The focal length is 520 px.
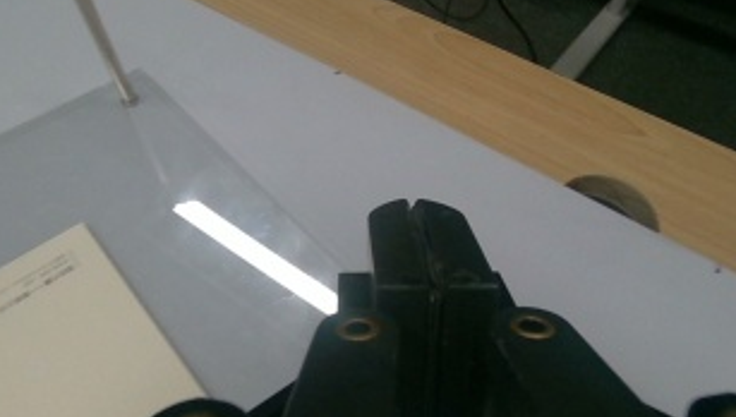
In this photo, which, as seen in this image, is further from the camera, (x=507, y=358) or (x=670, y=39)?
(x=670, y=39)

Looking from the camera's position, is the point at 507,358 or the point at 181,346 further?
the point at 181,346

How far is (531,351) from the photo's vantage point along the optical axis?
6.8 centimetres

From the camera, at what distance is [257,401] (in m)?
0.178

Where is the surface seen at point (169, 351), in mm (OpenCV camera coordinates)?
(-72, 51, 186)

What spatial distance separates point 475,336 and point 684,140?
0.890ft

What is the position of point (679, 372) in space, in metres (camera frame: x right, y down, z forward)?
(0.116, 0.061, 0.193)

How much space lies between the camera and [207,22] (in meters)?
0.301

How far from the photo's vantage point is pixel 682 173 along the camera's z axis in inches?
10.87

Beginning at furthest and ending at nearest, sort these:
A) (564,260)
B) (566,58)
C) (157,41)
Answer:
(566,58) → (157,41) → (564,260)

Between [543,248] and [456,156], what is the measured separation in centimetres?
5.9

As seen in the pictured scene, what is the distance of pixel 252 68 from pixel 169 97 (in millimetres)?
46

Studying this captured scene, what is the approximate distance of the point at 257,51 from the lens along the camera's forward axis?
0.287m

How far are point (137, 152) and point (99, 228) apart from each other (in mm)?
44

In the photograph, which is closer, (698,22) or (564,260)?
(564,260)

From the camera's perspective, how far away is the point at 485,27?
1446 millimetres

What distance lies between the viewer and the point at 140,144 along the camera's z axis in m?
0.244

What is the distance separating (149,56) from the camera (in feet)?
0.921

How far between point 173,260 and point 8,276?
0.062 meters

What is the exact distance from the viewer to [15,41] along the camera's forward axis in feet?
0.928

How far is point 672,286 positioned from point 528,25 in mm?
1395

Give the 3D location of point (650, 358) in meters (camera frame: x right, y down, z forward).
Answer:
(0.106, 0.056, 0.195)

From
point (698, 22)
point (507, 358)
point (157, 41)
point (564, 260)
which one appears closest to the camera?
point (507, 358)
